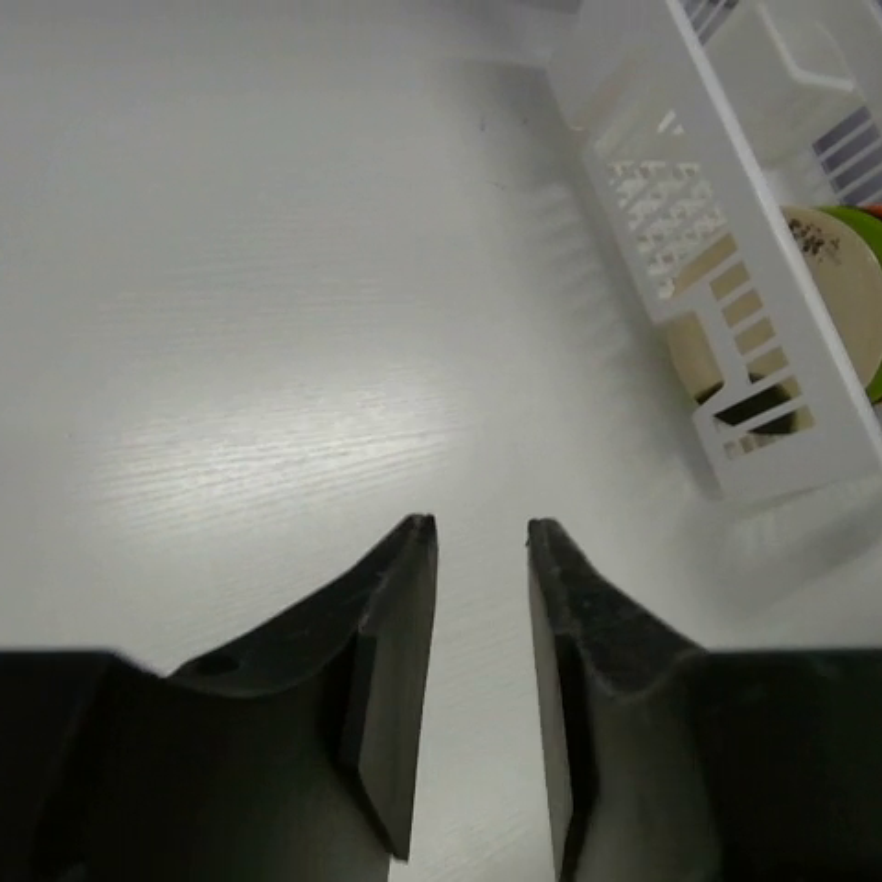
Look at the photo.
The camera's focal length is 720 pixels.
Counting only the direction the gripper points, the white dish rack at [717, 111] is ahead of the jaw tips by 34.0 cm.
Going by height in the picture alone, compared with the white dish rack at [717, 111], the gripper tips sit lower.
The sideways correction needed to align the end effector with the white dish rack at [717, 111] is 13.0 cm right.
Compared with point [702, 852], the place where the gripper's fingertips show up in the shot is higher.
